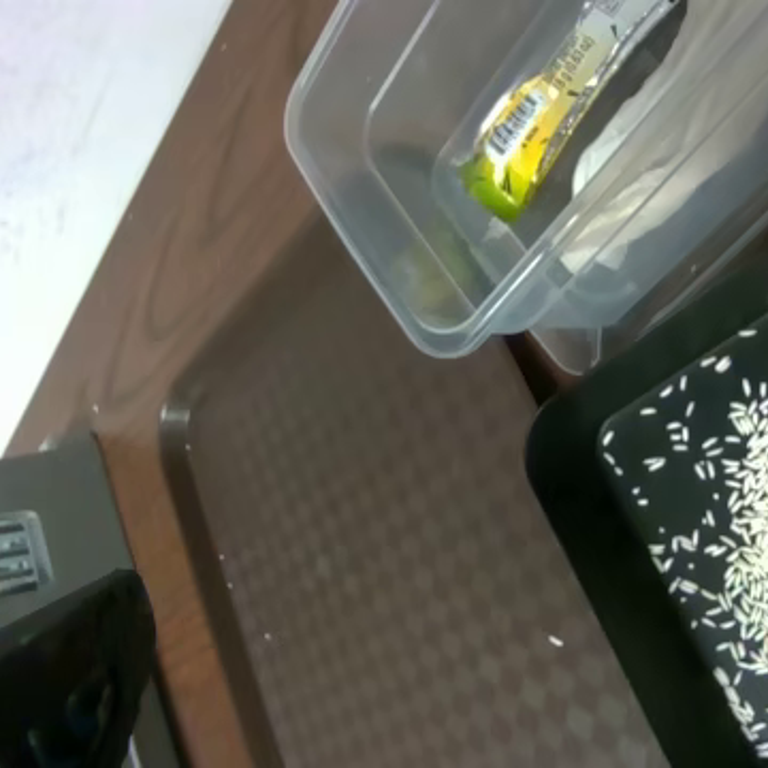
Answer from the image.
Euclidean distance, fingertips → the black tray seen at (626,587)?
about 186 millimeters

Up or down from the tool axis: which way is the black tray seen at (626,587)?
down

